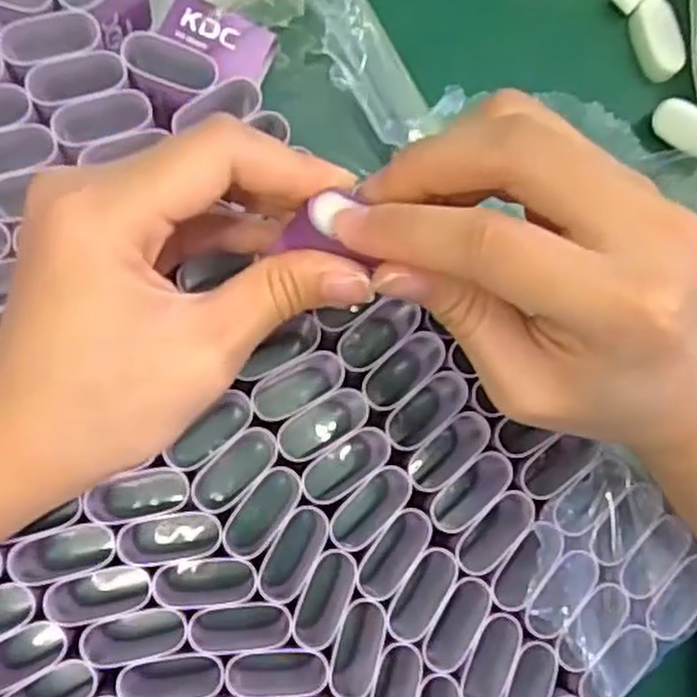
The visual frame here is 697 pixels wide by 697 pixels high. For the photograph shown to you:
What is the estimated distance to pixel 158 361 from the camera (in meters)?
0.21

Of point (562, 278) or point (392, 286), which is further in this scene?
point (392, 286)

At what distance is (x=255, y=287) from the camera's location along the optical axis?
0.22 meters

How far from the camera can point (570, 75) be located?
0.36 metres

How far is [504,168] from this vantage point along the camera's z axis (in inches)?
7.97

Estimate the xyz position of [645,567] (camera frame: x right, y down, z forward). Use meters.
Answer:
(0.106, 0.079, 0.280)

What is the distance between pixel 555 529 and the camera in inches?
10.92

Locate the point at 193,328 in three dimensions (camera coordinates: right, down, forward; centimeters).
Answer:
(-4.1, -0.5, 21.1)

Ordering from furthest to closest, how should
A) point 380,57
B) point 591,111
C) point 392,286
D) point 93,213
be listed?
point 591,111 → point 380,57 → point 392,286 → point 93,213

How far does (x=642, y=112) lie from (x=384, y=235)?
19.8 centimetres

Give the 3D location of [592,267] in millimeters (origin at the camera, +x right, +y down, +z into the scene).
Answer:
(60, -20, 198)

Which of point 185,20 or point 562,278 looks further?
point 185,20

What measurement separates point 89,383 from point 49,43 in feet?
0.52

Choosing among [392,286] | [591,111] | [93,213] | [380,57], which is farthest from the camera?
[591,111]

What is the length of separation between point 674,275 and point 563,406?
0.151 feet

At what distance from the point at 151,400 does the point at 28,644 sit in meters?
0.14

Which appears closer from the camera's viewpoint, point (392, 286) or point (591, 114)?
point (392, 286)

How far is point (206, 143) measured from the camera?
0.20 metres

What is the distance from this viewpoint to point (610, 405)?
21.9cm

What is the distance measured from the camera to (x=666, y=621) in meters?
0.28

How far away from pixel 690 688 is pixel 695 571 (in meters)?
0.07

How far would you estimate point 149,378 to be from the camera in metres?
0.21

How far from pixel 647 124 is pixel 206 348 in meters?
0.24
